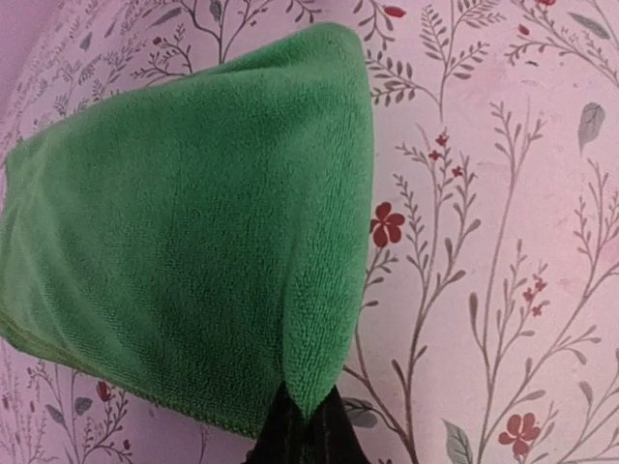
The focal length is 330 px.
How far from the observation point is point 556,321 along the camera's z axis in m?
0.084

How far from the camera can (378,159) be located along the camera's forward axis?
4.56 inches

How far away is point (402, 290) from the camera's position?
0.104 metres

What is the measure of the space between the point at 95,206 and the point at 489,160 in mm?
175

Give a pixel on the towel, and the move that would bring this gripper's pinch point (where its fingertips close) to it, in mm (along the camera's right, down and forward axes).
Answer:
[185, 251], offset (-47, -42, 26)

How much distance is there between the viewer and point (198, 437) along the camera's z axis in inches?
4.49

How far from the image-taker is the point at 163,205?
126 millimetres

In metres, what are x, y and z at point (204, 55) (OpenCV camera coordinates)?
(-0.056, -0.095, 0.159)

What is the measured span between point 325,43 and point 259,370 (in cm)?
12.6

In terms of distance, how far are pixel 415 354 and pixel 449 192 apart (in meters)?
0.055

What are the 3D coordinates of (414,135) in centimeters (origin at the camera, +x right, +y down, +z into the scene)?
(3.9, -3.3, 11.3)

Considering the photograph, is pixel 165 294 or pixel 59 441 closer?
pixel 165 294

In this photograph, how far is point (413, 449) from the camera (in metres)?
0.090

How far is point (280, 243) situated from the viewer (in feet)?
0.359

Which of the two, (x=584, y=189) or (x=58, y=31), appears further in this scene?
(x=58, y=31)

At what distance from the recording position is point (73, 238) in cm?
14.3

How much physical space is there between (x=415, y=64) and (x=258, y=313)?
114 mm
